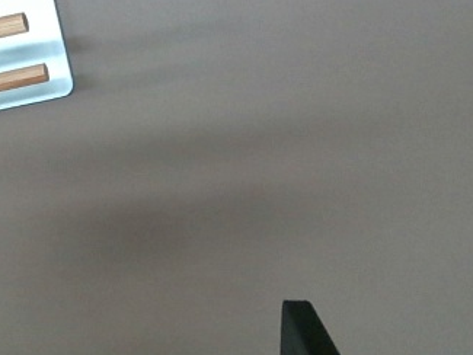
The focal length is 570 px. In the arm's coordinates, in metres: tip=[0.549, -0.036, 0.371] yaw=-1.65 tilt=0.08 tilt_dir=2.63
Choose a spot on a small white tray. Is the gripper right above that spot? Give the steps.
Small white tray: at (40, 45)
Going straight down, the gripper lands at: (156, 97)
Gap right in the image ≈ -0.108 m
Gap up in the image ≈ 0.052 m
Image right, in the arm's axes = (cos(yaw), sin(yaw)) = (cos(-1.65), sin(-1.65)) = (-0.079, -0.997)
Image up, in the arm's axes = (-sin(yaw), cos(yaw)) = (0.997, -0.079)
Move = gap right · image right + gap up · image up = -0.108 · (-0.079, -0.997) + 0.052 · (0.997, -0.079) = (0.060, 0.104) m
Target = tip + move = (0.549, -0.036) + (0.060, 0.104) = (0.609, 0.068) m
Distance to move = √(0.060² + 0.104²) = 0.120 m
Lined up (within 0.02 m)? 0.120 ≥ 0.02, so no
